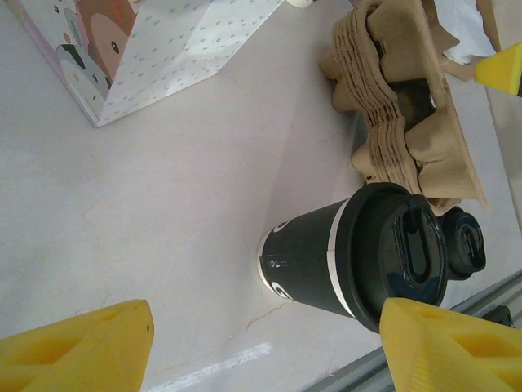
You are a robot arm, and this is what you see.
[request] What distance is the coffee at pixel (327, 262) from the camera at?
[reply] 7.1 inches
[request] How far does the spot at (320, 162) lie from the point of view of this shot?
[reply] 12.9 inches
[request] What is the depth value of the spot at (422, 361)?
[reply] 2.8 inches
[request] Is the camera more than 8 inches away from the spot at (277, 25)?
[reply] yes
